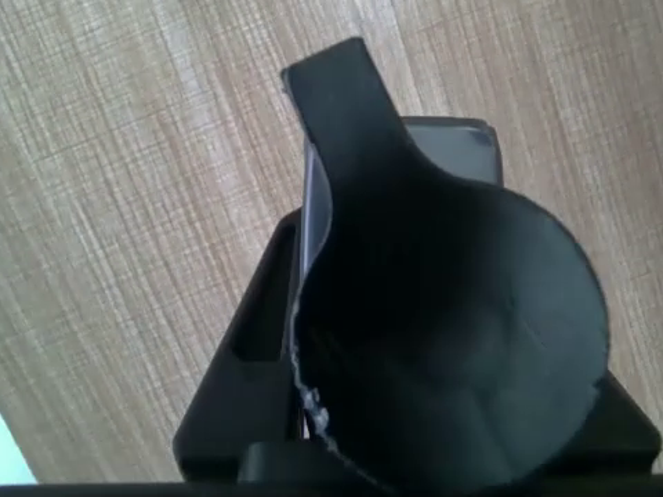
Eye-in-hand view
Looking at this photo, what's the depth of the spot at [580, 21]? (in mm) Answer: 150 mm.
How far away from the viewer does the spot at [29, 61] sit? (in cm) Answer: 14.6 cm.
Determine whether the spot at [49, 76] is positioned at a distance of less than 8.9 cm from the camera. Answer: No.
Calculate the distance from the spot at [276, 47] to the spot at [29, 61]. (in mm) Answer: 80 mm.
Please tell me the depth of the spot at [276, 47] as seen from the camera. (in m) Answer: 0.148 m.
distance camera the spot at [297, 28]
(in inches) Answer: 5.8 in.
